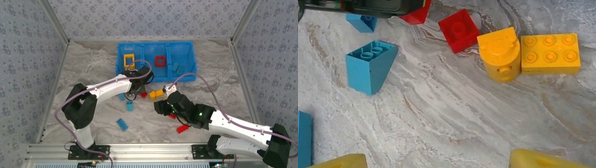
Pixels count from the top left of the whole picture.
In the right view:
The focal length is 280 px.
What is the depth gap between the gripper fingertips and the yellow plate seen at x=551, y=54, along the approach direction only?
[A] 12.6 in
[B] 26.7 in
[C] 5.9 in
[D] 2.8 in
[C]
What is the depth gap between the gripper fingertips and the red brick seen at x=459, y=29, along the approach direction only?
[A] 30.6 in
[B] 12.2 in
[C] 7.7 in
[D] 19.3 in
[C]
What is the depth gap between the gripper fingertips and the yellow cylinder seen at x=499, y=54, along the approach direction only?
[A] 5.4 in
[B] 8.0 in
[A]
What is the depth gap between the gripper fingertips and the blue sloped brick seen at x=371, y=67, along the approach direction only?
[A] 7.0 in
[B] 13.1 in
[A]
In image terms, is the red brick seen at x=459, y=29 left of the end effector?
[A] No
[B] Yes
[A]
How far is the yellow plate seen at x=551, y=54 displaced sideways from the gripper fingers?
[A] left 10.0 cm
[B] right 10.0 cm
[B]
